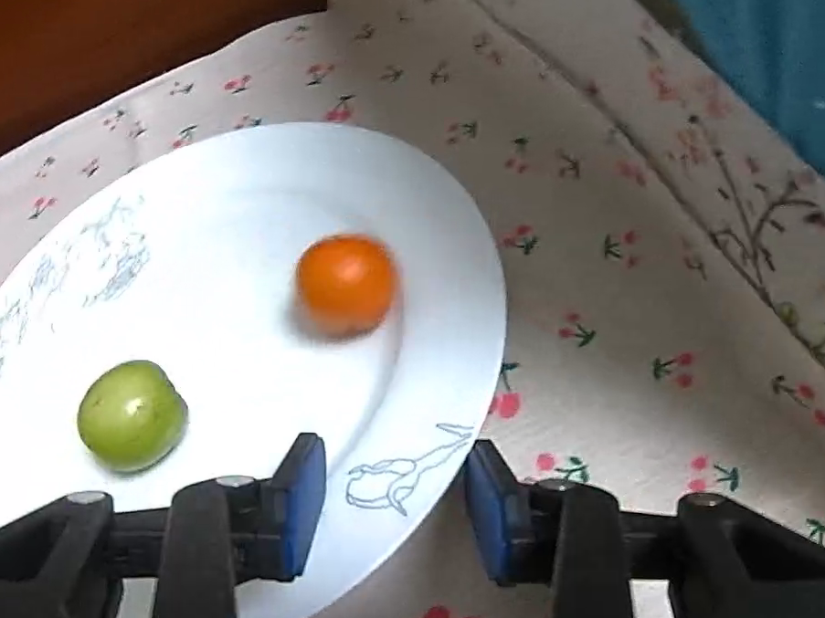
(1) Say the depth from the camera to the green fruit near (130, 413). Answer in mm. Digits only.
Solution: 166
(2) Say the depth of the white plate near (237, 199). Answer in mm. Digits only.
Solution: 224
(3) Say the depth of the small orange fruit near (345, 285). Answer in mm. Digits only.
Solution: 182
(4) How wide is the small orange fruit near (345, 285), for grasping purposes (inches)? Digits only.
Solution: 1.2
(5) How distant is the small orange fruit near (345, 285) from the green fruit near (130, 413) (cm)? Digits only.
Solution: 6.7
